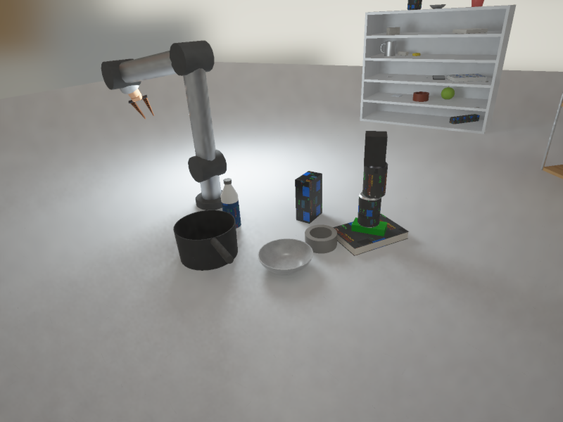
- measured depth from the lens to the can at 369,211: 4.1 ft
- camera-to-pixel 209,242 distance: 3.8 ft
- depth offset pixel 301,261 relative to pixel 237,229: -0.6 ft
